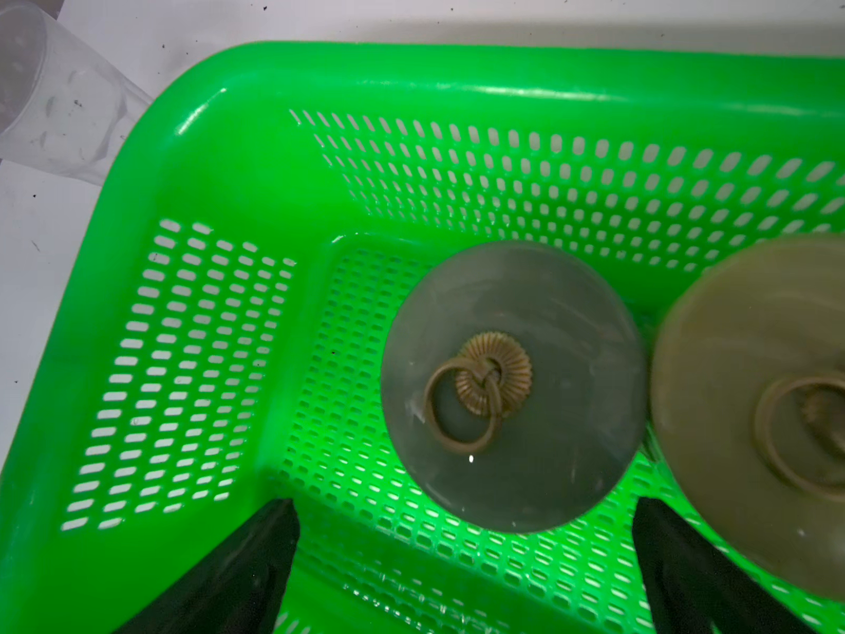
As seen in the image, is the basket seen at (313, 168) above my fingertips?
Yes.
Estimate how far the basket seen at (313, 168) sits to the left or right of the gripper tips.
7.4 cm left to line up with the basket seen at (313, 168).
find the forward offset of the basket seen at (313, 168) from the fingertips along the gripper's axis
Approximately 12.4 cm.
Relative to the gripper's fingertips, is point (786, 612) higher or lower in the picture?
Point (786, 612) is lower in the picture.
